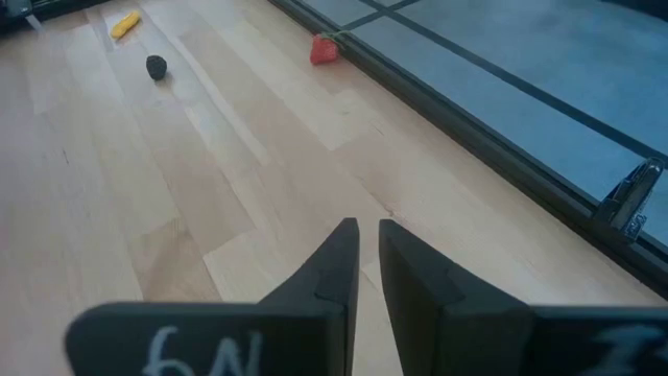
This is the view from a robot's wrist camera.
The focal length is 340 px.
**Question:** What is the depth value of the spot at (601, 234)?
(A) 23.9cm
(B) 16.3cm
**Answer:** A

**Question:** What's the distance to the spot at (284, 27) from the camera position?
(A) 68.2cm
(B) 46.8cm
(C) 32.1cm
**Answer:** B

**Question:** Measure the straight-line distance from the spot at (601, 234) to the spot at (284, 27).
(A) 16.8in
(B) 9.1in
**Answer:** A

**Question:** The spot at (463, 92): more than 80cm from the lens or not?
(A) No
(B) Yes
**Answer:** B

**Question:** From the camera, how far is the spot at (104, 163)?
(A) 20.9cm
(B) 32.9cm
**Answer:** B

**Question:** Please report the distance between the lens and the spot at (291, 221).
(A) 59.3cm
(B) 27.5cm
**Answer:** B

